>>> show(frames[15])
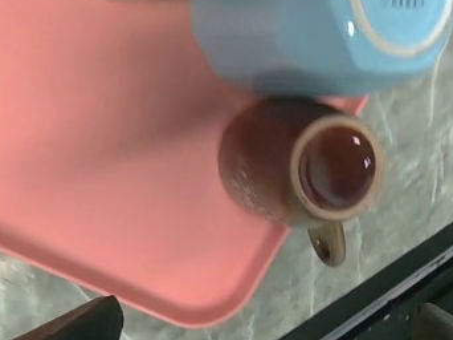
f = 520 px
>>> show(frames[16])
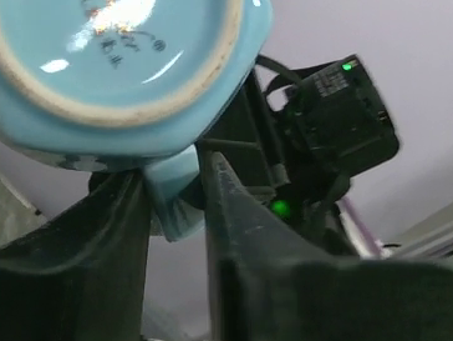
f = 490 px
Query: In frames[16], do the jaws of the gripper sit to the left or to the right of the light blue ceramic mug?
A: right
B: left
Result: A
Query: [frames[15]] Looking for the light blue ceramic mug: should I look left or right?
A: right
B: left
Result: A
